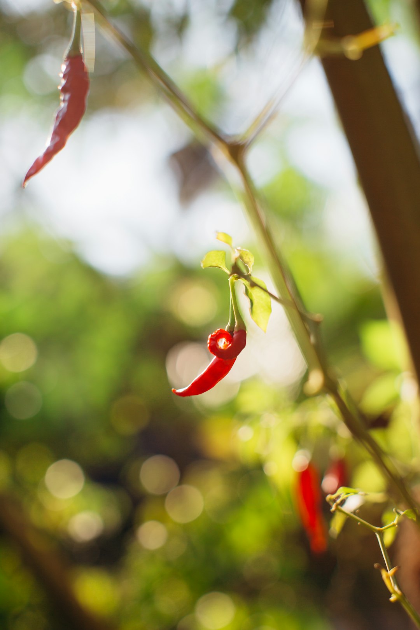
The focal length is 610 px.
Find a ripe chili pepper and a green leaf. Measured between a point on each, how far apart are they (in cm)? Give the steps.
Ripe chili pepper: at (67, 101), depth ≈ 28.5 cm
Green leaf: at (259, 302), depth ≈ 26.1 cm
Offset in the image plane ≈ 13.0 cm
Depth offset = 28.5 - 26.1 = 2.4 cm
Total distance = √(offset in the image plane² + depth offset²) = √(13.0² + 2.4²) = 13.2 cm
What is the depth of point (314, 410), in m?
0.397
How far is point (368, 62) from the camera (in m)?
0.360
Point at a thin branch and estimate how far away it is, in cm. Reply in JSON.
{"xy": [279, 299], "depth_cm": 26.6}
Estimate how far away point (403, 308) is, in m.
0.356
